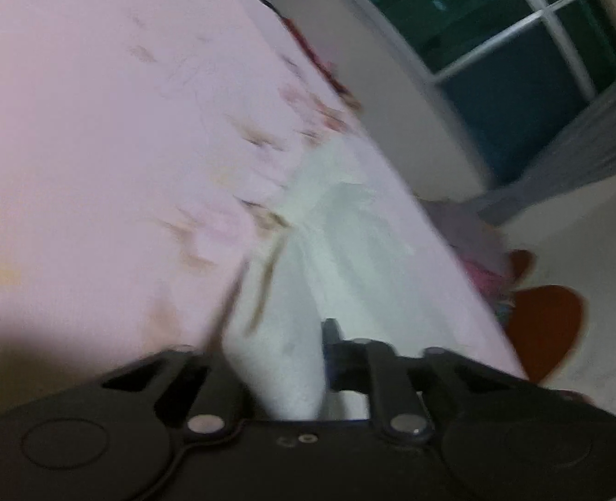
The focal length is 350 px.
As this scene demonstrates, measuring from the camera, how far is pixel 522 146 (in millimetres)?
1737

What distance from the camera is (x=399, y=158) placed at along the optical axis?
1.91 metres

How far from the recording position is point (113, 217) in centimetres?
10.5

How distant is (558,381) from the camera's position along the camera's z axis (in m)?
1.09

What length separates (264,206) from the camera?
18.0cm

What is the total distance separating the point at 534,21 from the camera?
1322mm

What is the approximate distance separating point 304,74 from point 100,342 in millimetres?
351

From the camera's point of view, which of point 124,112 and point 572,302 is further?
point 572,302

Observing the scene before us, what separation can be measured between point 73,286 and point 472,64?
6.860ft

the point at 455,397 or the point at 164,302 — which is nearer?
the point at 455,397

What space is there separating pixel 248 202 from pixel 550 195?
2.21 meters

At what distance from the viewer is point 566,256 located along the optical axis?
5.383 ft

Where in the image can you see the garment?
(354, 244)

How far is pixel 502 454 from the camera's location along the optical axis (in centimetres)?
4.6

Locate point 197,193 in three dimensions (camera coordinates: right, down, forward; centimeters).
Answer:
(-4.9, -2.5, 14.5)

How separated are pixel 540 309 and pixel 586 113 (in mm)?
1224

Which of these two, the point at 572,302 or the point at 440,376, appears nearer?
the point at 440,376

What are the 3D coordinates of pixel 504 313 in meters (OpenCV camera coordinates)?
(0.957, 0.313, 1.461)
